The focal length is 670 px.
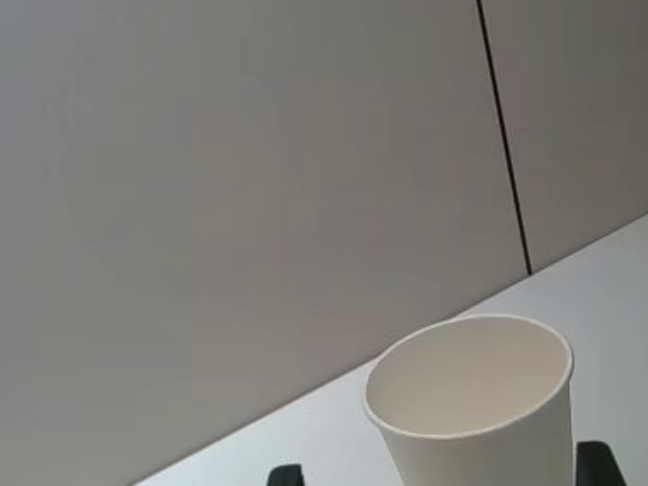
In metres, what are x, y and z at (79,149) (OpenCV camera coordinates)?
(-0.143, -0.055, 0.419)

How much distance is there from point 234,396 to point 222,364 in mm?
28

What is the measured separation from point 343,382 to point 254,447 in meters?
0.080

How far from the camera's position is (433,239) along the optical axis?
0.532 m

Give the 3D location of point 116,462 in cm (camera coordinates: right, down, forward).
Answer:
(-13.8, 14.9, 47.2)

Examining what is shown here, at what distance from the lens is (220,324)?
481 millimetres

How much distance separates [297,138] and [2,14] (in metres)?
0.182

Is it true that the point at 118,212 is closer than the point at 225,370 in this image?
Yes

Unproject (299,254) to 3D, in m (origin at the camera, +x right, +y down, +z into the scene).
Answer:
(-0.016, 0.009, 0.490)

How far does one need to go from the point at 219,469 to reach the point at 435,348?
218 millimetres

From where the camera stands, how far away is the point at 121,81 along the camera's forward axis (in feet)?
1.376

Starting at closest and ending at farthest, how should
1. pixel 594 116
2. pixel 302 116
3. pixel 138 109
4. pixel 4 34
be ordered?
pixel 4 34 < pixel 138 109 < pixel 302 116 < pixel 594 116

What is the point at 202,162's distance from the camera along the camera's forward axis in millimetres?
449

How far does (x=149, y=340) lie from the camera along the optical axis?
46.3 centimetres

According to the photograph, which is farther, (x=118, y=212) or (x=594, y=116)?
(x=594, y=116)

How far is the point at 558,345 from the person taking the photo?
0.888 ft

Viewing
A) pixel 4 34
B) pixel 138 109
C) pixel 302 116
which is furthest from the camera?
pixel 302 116

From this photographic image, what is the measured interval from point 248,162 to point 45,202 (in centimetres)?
12.4

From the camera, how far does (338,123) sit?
478mm

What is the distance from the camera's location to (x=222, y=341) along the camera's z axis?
48.3 centimetres

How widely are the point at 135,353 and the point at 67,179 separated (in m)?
0.121

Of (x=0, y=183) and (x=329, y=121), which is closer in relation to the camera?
(x=0, y=183)

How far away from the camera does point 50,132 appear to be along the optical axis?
411 millimetres
